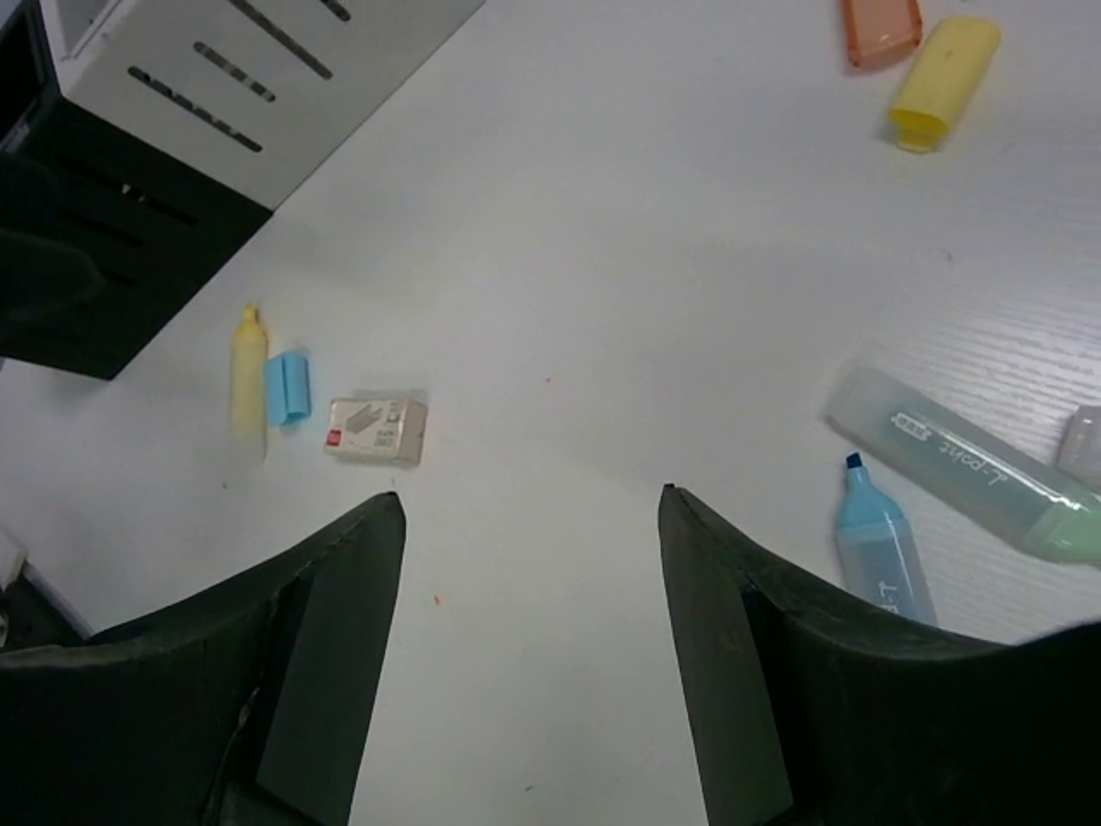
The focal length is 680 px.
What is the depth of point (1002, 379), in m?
0.23
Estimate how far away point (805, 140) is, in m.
0.28
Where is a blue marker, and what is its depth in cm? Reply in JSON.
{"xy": [883, 548], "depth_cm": 22.6}
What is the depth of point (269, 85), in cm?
37.1
